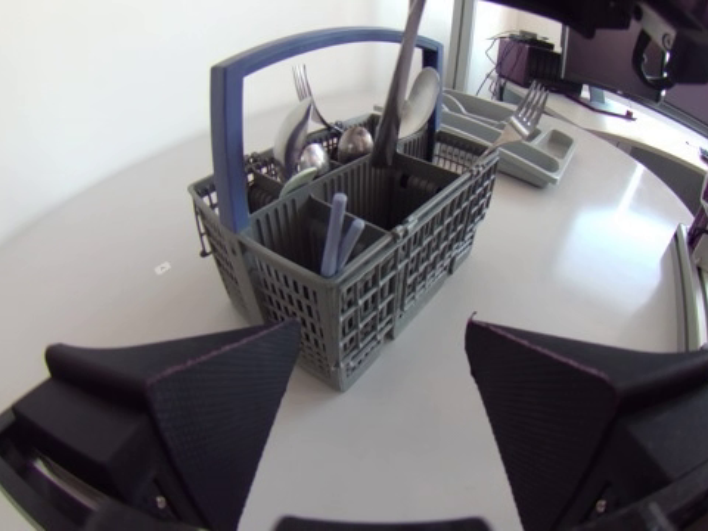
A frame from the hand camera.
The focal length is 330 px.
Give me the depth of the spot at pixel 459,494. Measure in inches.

6.6 inches

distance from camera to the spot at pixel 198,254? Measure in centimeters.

34.8 centimeters

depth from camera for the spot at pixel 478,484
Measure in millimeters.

172 millimeters

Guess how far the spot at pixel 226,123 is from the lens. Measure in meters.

0.137 meters

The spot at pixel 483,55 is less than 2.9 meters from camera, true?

Yep

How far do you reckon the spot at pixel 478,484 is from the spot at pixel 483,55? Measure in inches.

69.7 inches

